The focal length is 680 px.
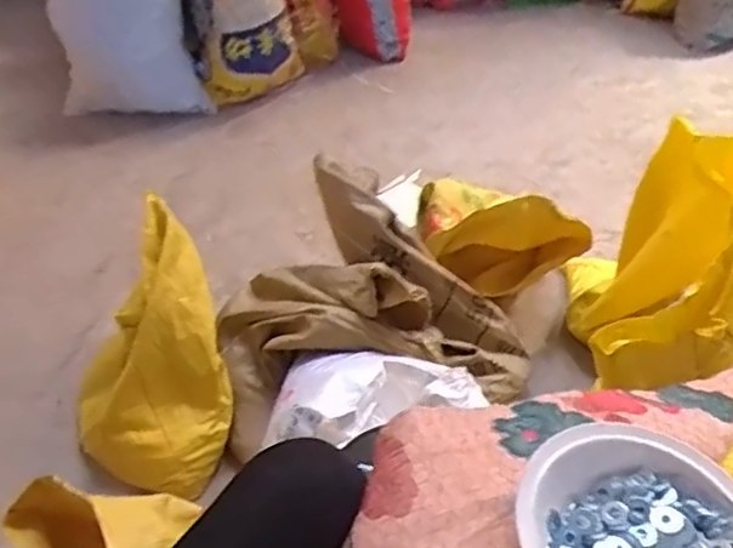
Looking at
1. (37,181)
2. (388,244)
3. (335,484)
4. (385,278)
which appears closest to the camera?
(335,484)

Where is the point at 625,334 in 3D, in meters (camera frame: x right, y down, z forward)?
(0.333, 0.077, 0.873)

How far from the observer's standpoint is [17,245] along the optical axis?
1218mm

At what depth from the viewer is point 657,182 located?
115.2 cm

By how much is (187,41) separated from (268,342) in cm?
75.1

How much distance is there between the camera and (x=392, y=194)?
5.231 ft

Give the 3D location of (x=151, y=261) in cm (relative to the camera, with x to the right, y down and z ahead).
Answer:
(-30.9, -1.8, 97.5)

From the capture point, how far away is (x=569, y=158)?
5.750 feet

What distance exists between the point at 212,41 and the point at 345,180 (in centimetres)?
59.5

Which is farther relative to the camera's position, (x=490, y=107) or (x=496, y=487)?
(x=490, y=107)

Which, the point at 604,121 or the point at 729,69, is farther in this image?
the point at 729,69

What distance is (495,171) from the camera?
1675 millimetres

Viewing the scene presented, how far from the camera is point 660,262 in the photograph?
3.825 feet

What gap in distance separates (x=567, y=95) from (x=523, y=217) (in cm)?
96.3

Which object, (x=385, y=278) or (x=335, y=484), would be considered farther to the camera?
(x=385, y=278)

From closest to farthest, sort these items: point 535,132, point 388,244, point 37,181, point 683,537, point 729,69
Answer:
point 683,537, point 388,244, point 37,181, point 535,132, point 729,69

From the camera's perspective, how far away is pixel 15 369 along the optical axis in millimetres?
1068

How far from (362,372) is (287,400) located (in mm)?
108

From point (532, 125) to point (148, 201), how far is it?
123.1cm

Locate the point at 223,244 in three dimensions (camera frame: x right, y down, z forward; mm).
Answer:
(-278, -58, 1327)

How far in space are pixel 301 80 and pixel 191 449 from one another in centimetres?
103.3

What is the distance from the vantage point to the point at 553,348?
1.28m

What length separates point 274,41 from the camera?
5.009 feet
